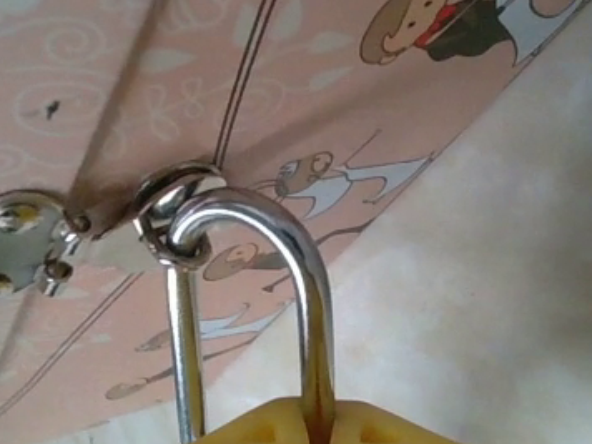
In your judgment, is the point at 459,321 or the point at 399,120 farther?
the point at 459,321

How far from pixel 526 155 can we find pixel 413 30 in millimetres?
38

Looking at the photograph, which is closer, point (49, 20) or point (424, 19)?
point (49, 20)

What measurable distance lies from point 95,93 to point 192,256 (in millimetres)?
31

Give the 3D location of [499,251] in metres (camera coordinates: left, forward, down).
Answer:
(-0.036, 0.114, 0.005)

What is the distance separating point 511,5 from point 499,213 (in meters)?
0.04

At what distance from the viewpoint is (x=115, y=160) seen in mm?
75

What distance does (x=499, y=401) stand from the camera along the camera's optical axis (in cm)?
11.7

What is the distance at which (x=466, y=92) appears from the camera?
0.337 ft

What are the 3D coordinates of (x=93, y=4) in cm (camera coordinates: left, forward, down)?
(1.7, 5.5, -1.9)

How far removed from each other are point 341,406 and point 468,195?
0.158 ft

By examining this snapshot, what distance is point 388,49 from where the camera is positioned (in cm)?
8.2

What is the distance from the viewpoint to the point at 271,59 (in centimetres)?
7.3

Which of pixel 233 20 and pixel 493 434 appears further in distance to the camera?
pixel 493 434

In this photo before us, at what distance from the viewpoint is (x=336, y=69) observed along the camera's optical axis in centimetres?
8.1

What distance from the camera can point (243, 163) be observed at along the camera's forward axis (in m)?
0.09

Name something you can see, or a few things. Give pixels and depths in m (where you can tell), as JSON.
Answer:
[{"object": "hasp ring", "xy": [178, 223]}, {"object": "padlock", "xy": [313, 285], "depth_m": 0.083}, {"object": "pink tin box", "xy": [112, 2], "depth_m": 0.056}]

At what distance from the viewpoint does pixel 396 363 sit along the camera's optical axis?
0.447 ft
